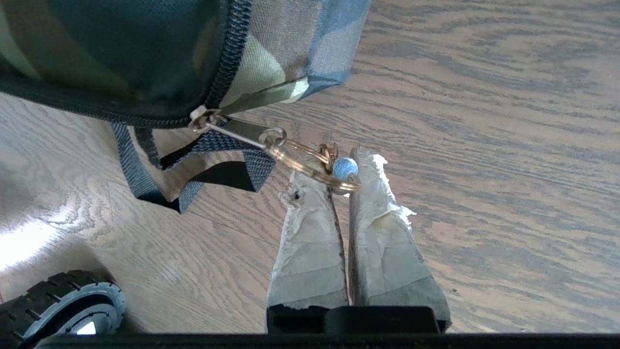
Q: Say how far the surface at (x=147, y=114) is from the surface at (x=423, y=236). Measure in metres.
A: 0.216 metres
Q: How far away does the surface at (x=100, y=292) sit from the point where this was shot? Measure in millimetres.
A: 446 millimetres
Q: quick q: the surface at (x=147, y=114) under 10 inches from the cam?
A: Yes
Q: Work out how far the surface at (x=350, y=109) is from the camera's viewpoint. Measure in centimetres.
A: 24.9 centimetres
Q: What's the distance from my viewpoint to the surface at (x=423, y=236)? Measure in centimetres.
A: 25.7 centimetres
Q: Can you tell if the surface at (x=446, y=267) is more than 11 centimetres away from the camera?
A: Yes
